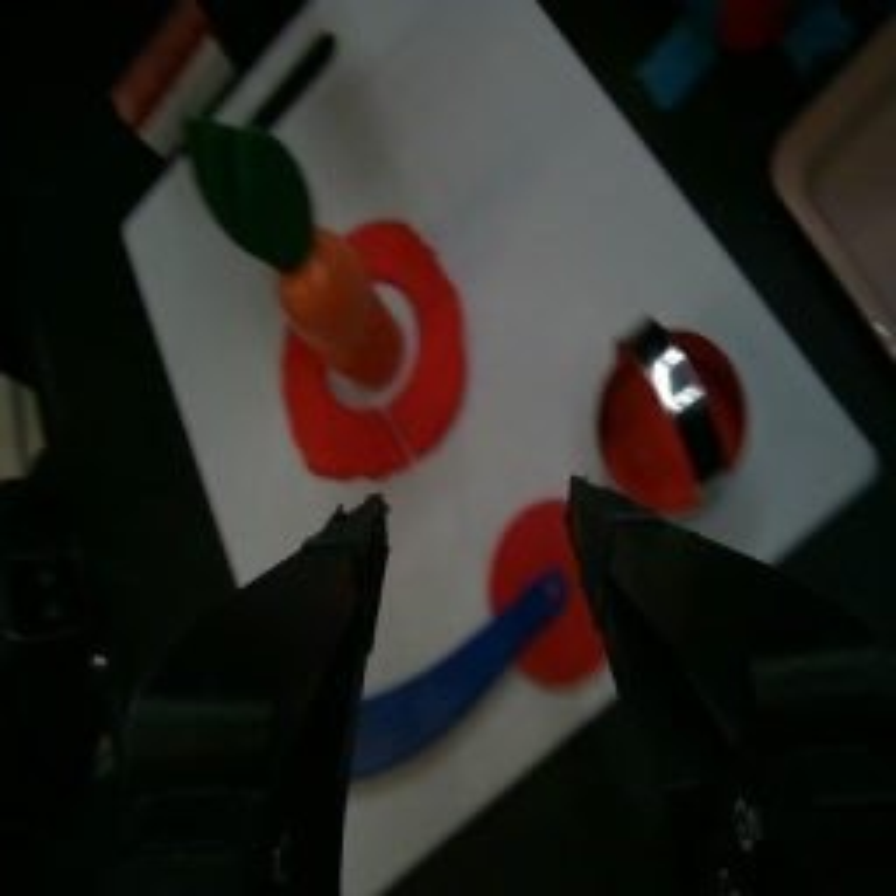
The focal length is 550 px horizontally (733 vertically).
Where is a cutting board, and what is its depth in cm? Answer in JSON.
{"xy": [666, 250], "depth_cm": 25.9}
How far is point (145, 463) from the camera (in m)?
0.364
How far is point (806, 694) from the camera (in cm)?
7.1
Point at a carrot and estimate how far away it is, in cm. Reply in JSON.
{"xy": [334, 299], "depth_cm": 24.0}
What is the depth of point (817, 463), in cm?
22.1
